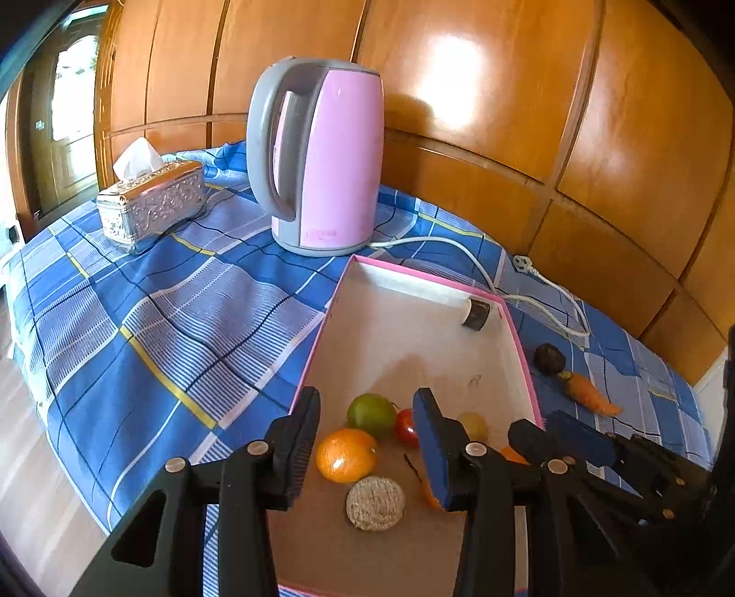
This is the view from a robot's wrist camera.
What distance is the spot at (270, 342) from the camera at in cm? Use a full sentence. The distance from the camera to the spot at (270, 342) is 24 cm.
When you look at this picture and think about how far things are from the camera, which would you say is nearer, the spot at (512, 427) or the spot at (238, 310)? Use a full sentence. Of the spot at (238, 310) and the spot at (512, 427), the one nearer the lens is the spot at (512, 427).
Now determine: the spot at (133, 356) or the spot at (531, 141), which is farther from the camera? Use a full sentence. Looking at the spot at (133, 356) and the spot at (531, 141), the one further back is the spot at (531, 141).
Determine whether the spot at (483, 345) or the spot at (422, 197) is closer to the camera. Use a full sentence. Between the spot at (483, 345) and the spot at (422, 197), the one that comes first in depth is the spot at (483, 345).
Measure how far the spot at (133, 356) and the spot at (238, 310) are from each other. Report lengths in cm. Reply in plain English. Straight-line distance, the spot at (133, 356) to the spot at (238, 310): 11 cm.
